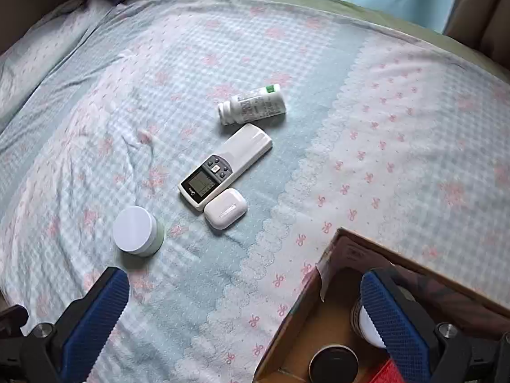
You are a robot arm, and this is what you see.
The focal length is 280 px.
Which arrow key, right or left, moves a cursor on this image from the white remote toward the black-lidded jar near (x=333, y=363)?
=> right
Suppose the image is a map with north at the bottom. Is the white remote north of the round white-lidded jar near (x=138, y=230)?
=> no
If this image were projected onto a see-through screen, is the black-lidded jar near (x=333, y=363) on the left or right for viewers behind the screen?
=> left
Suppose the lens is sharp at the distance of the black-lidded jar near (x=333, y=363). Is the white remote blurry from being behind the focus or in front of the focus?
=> behind the focus
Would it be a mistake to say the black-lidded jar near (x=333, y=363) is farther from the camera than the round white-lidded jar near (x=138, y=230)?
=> yes
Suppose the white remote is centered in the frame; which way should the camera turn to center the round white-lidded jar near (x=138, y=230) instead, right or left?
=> left
